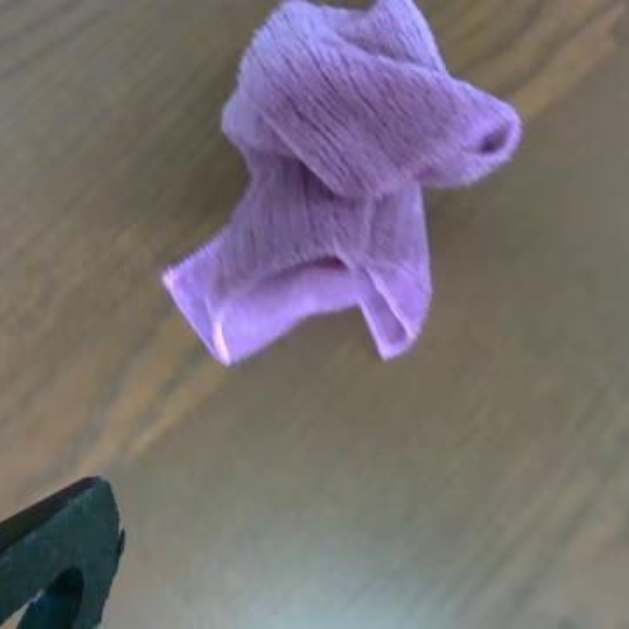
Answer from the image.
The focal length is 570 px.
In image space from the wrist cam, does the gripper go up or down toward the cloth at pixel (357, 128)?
Up
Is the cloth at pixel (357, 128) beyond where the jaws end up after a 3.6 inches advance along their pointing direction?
Yes
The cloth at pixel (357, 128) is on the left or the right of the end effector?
Left
